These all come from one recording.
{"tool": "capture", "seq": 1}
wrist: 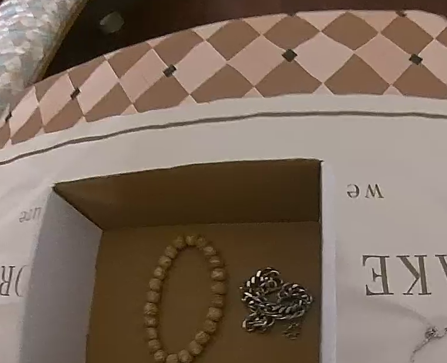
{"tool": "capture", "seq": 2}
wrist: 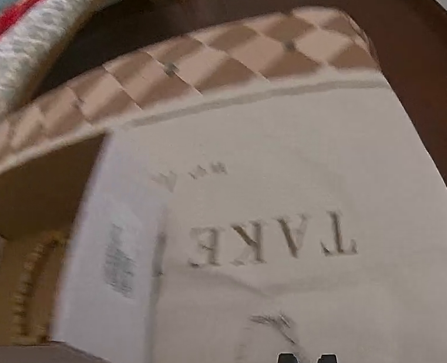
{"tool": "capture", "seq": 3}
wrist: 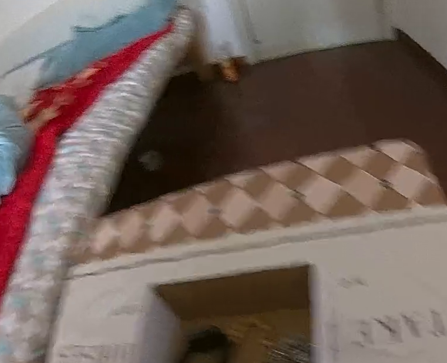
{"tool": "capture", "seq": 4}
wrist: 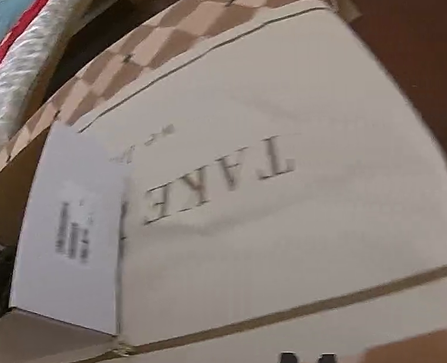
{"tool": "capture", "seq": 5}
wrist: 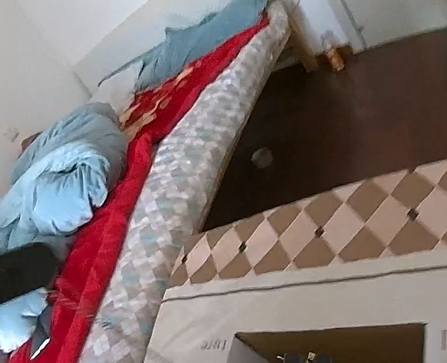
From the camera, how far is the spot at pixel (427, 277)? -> ~30.0 centimeters
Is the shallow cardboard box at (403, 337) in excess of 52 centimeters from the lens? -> no
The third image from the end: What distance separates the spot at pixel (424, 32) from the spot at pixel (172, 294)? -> ~185.1 centimeters
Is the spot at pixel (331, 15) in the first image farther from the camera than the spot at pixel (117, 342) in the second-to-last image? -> yes
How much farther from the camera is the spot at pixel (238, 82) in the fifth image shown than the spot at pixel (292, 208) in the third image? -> 68.8 centimeters
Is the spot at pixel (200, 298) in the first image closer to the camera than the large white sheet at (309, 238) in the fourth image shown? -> no
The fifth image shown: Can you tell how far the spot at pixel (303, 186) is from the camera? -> ~132.3 centimeters
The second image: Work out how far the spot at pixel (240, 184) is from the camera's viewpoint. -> ~24.0 centimeters
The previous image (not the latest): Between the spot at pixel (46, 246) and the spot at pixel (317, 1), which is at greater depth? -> the spot at pixel (317, 1)
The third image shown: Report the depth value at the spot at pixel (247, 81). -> ~207.5 centimeters
